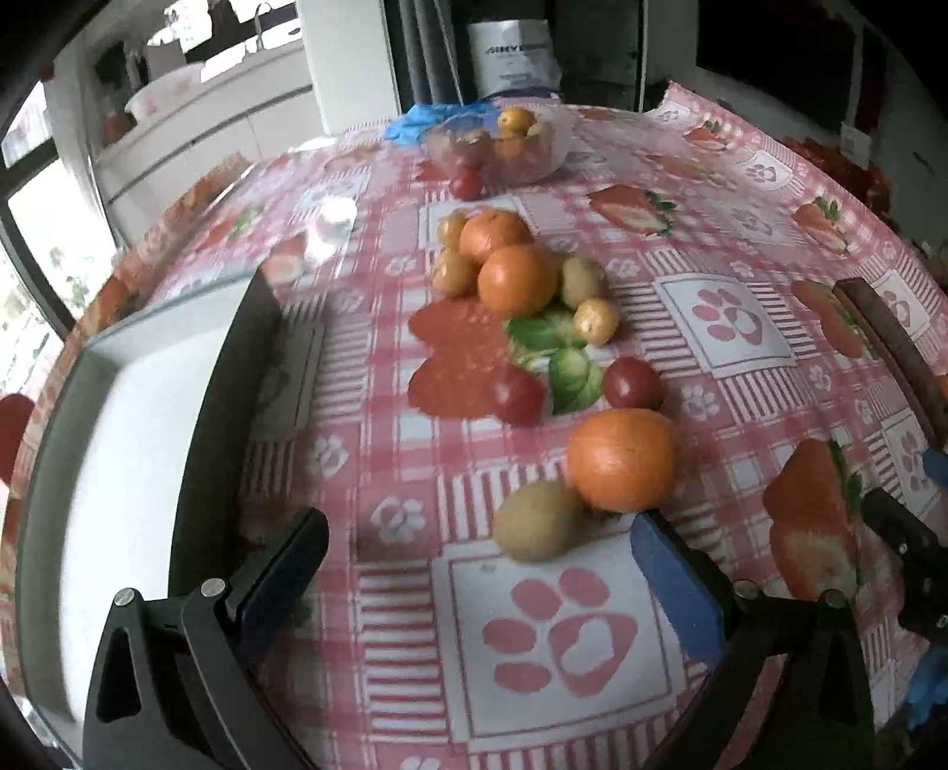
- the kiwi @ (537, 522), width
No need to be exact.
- 3 centimetres
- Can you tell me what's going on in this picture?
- A two-fingered gripper is held over a table with a pink patterned tablecloth, where various fruits are spread out beside an empty white box, with a clear bowl of more fruit further back.
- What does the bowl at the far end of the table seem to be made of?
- It seems to be made of clear plastic or glass.
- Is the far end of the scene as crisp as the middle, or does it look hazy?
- Hazy and a bit washed out
